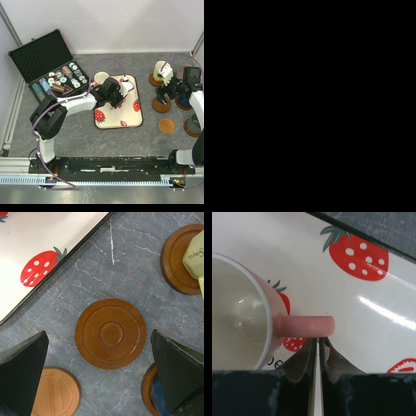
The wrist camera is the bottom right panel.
Is the gap between the fingertips and the strawberry tray near [409, 297] smaller than 200 millimetres? True or false?
=> True
